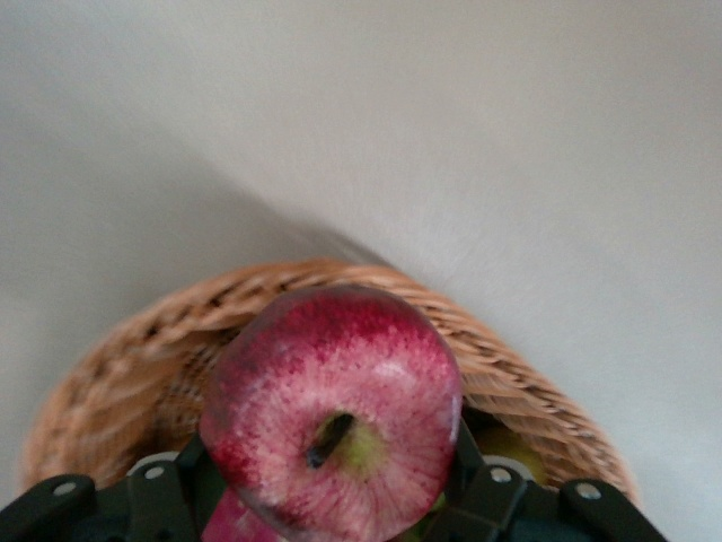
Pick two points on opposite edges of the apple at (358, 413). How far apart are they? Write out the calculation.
Actual size ≈ 6.9 cm
Endpoints: (202, 413), (459, 413)
Size in the image = 459 - 202 = 257 px
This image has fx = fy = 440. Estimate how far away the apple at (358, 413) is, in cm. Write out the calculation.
Distance = focal length * actual size / size in the image = 440 * 6.9 / 257 = 11.8 cm
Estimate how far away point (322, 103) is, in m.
0.225
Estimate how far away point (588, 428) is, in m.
0.244
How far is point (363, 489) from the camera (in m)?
0.112
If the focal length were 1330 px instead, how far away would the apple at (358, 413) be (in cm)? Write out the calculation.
Distance = focal length * actual size / size in the image = 1330 * 6.9 / 257 = 35.7 cm
